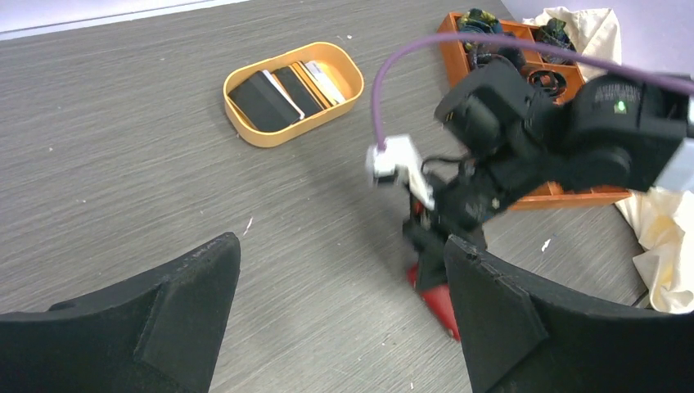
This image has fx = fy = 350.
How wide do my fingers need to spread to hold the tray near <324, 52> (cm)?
Around 11.3 centimetres across.
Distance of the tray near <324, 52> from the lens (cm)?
Depth: 51.4 centimetres.
